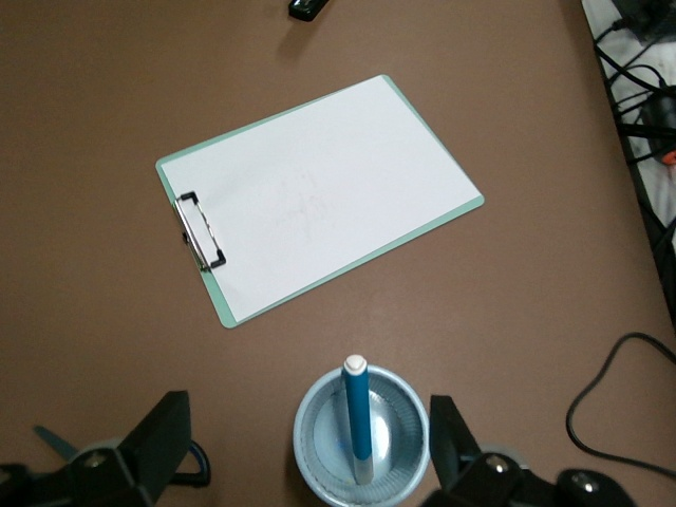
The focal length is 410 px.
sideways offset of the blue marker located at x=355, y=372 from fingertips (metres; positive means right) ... 0.02
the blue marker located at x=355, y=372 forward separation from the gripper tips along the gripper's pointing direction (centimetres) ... 9
